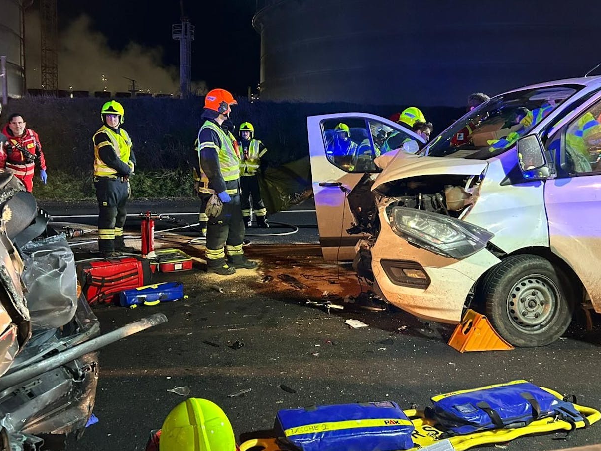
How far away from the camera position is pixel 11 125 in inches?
259

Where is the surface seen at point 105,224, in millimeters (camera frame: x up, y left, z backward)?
(19, 2464, -6452)

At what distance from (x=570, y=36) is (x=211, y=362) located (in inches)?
1072

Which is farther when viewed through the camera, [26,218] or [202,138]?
[202,138]

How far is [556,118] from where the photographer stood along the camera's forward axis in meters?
3.96

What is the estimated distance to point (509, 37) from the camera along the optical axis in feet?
82.2

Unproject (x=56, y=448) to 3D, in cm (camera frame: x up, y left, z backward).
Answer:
(-92, 101, -211)

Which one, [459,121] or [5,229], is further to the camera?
[459,121]

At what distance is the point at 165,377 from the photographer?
3.43 m

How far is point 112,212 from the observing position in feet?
21.3

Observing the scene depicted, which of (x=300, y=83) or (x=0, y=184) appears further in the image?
(x=300, y=83)

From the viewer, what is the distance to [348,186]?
5479 millimetres

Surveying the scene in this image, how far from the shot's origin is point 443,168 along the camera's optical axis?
3.91 m

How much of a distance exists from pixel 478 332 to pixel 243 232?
10.6ft

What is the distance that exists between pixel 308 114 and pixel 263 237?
28.7 feet

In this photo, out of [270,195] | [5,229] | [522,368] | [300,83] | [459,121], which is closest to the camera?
[5,229]

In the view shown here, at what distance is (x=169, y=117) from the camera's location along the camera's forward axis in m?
15.6

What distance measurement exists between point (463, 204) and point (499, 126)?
1142 mm

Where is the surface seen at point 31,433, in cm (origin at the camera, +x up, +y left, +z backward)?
(-84, 109, -206)

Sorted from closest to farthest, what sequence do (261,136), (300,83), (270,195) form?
(270,195)
(261,136)
(300,83)

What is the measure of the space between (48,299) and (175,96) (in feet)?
53.9

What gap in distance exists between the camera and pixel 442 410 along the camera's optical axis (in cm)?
281

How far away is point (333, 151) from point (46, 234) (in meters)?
3.47
